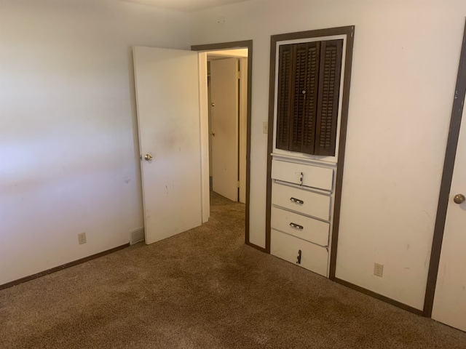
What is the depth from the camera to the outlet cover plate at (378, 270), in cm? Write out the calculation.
Edges: (378, 263), (378, 277)
Physical span across the line of sight: about 10.4 cm
Span in pixels = 277 - 263 = 14 px
Focal length: about 330 px
Depth = focal length * physical span / span in pixels = 330 * 10.4 / 14 = 245.1 cm
